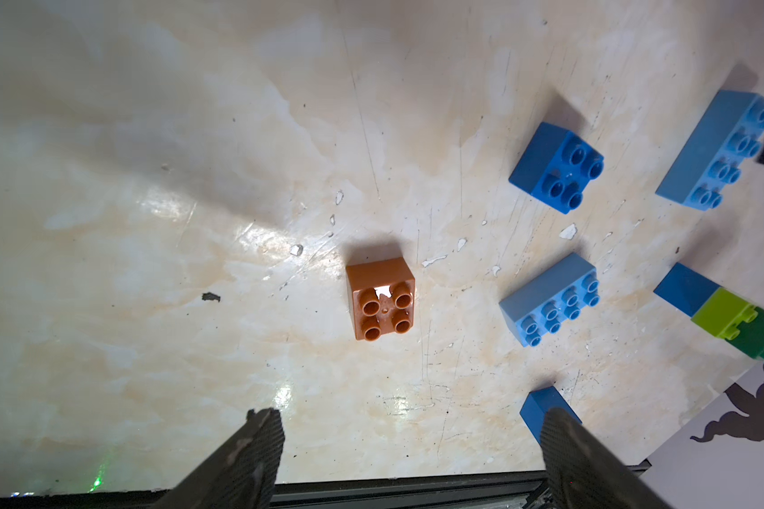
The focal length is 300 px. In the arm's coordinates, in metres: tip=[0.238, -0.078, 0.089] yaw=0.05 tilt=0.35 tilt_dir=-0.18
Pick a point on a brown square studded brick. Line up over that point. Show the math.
Brown square studded brick: pixel (382, 287)
Going straight down, the gripper lands at: (367, 309)
Gap right in the image ≈ 0.008 m
Gap up in the image ≈ 0.008 m
Image right, in the arm's axes = (cos(yaw), sin(yaw)) = (cos(0.05), sin(0.05)) = (0.999, 0.050)
Image up, in the arm's axes = (-sin(yaw), cos(yaw)) = (-0.050, 0.999)
Move = gap right × image right + gap up × image up = 0.008 × (0.999, 0.050) + 0.008 × (-0.050, 0.999) = (0.008, 0.008) m
Target = tip + move = (0.238, -0.078) + (0.008, 0.008) = (0.246, -0.070) m
Distance to move = √(0.008² + 0.008²) = 0.011 m
Lined up already (within 0.02 m)? 0.011 < 0.02, so yes
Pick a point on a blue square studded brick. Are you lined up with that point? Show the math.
Blue square studded brick: pixel (558, 166)
Going straight down, the gripper lands at: (367, 309)
Gap right in the image ≈ 0.097 m
Gap up in the image ≈ 0.053 m
Image right, in the arm's axes = (cos(yaw), sin(yaw)) = (cos(0.05), sin(0.05)) = (0.999, 0.050)
Image up, in the arm's axes = (-sin(yaw), cos(yaw)) = (-0.050, 0.999)
Move = gap right × image right + gap up × image up = 0.097 × (0.999, 0.050) + 0.053 × (-0.050, 0.999) = (0.094, 0.058) m
Target = tip + move = (0.238, -0.078) + (0.094, 0.058) = (0.332, -0.020) m
Distance to move = √(0.094² + 0.058²) = 0.110 m
Lined up (within 0.02 m)? 0.110 ≥ 0.02, so no
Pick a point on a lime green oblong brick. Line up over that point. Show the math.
Lime green oblong brick: pixel (725, 309)
Going straight down, the gripper lands at: (367, 309)
Gap right in the image ≈ 0.261 m
Gap up in the image ≈ -0.055 m
Image right, in the arm's axes = (cos(yaw), sin(yaw)) = (cos(0.05), sin(0.05)) = (0.999, 0.050)
Image up, in the arm's axes = (-sin(yaw), cos(yaw)) = (-0.050, 0.999)
Move = gap right × image right + gap up × image up = 0.261 × (0.999, 0.050) + (-0.055) × (-0.050, 0.999) = (0.263, -0.042) m
Target = tip + move = (0.238, -0.078) + (0.263, -0.042) = (0.501, -0.120) m
Distance to move = √(0.263² + (-0.042)²) = 0.266 m
Lined up already (within 0.02 m)? 0.266 ≥ 0.02, so no
